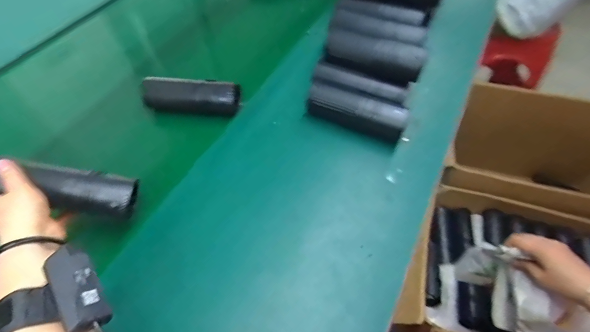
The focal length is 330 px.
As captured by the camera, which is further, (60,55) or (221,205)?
(60,55)

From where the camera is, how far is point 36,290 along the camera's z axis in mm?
281

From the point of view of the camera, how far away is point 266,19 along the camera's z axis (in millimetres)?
1107

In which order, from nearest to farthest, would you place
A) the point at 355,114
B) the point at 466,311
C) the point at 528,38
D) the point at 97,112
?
the point at 355,114 < the point at 466,311 < the point at 528,38 < the point at 97,112

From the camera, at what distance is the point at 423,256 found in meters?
0.730

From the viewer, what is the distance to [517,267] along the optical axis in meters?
0.541

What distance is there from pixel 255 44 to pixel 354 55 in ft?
2.592

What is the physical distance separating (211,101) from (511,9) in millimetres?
1138

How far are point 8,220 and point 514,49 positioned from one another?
164.9 centimetres

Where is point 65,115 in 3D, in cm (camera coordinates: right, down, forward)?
(-109.5, -24.2, 159.4)

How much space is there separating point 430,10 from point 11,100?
174.5 cm

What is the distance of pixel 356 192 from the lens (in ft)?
1.619

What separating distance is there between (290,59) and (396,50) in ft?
2.548

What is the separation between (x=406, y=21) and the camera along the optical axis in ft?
1.854

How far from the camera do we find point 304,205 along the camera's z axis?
496mm

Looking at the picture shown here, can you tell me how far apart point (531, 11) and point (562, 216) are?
73.6 cm

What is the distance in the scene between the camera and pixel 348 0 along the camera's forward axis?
604 millimetres

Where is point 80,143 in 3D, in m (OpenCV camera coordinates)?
(-1.052, -0.112, 1.636)

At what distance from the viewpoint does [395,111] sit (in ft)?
1.669

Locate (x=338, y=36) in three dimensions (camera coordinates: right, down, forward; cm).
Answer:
(7.3, -21.7, 55.9)

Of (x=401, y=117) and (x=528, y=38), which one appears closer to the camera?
(x=401, y=117)

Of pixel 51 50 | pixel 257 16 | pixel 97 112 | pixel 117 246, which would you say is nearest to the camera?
pixel 117 246

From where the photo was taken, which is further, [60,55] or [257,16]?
[60,55]
